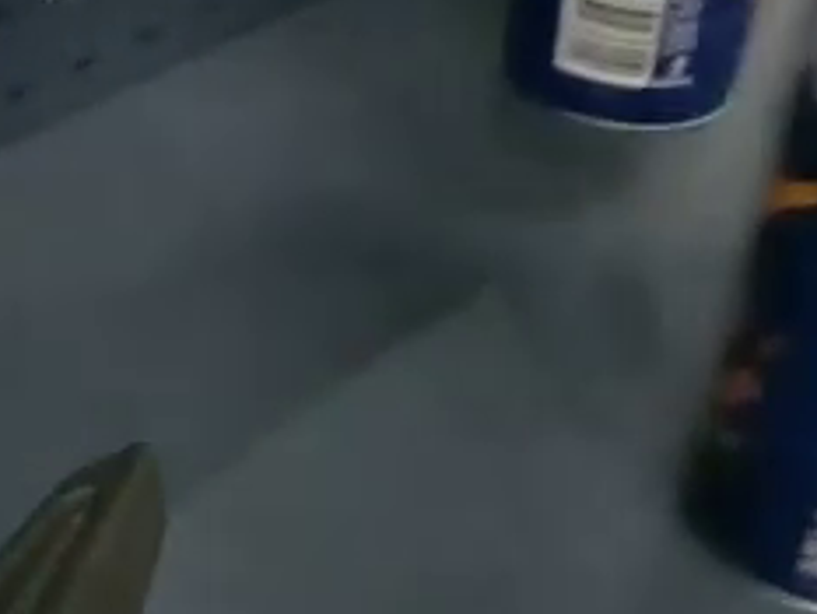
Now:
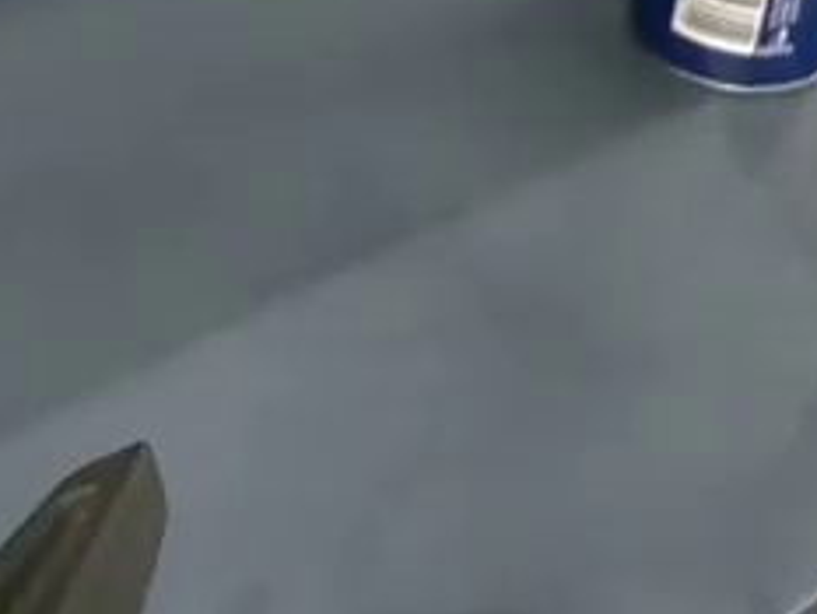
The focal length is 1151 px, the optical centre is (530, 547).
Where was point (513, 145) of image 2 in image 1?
[294, 369]
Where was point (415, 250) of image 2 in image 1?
[198, 503]
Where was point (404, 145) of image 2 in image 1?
[178, 386]
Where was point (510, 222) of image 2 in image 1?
[298, 455]
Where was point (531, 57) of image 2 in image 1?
[304, 270]
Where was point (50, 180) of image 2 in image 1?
out of view
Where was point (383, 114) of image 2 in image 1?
[153, 354]
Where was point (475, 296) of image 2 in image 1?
[267, 545]
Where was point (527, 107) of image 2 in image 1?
[305, 324]
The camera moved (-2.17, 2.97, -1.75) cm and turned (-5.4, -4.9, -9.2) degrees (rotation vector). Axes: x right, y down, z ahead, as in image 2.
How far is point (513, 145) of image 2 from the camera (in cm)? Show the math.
In image 1: (294, 369)
Lens distortion: small
With the camera's turn undone = (294, 369) rotated by (5.4, 4.9, 9.2) degrees = (431, 231)
Disparity in y = 231 - 145 = 86 px
Pixels from centre = 231 - 547 = -316 px
Depth = (focal length * move down - pixels from centre * move ahead) / disparity = (1151 * 2.97 - (-316) * (-1.75)) / 86 = (3418.47 - 553) / 86 = 2865.47 / 86 = 33.3 cm
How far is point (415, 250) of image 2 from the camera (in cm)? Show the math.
In image 1: (198, 503)
Lens distortion: small
With the camera's turn undone = (198, 503) rotated by (5.4, 4.9, 9.2) degrees = (319, 352)
Disparity in y = 352 - 250 = 102 px
Pixels from centre = 352 - 547 = -195 px
Depth = (focal length * move down - pixels from centre * move ahead) / disparity = (1151 * 2.97 - (-195) * (-1.75)) / 102 = (3418.47 - 341.25) / 102 = 3077.22 / 102 = 30.2 cm
